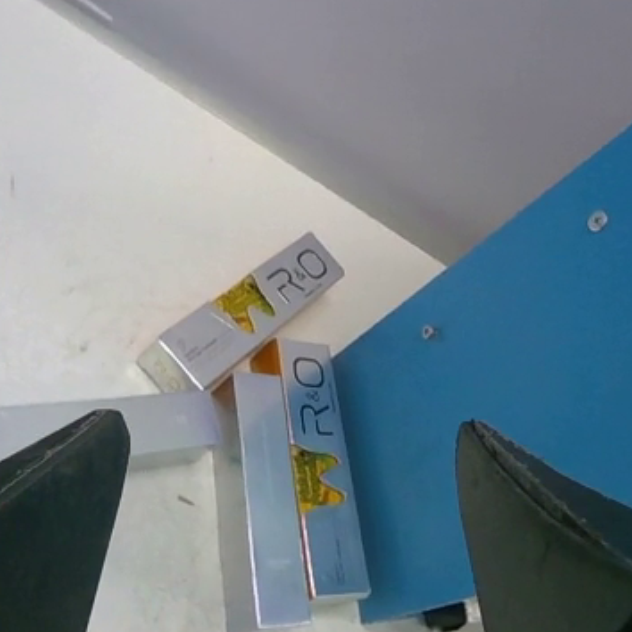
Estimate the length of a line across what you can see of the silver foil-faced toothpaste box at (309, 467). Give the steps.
Physical size ≈ 18.5 cm
Edges: (287, 339), (333, 600)
Size in the image = √((333 - 287)² + (600 - 339)²) = 265 px
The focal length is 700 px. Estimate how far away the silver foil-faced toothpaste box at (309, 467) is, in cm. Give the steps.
Distance = focal length × physical size / size in the image = 700 × 18.5 / 265 = 48.9 cm
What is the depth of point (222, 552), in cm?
46.0
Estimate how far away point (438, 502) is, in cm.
44.3
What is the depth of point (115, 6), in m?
0.638
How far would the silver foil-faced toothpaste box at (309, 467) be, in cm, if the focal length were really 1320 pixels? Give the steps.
Distance = focal length × physical size / size in the image = 1320 × 18.5 / 265 = 92.2 cm
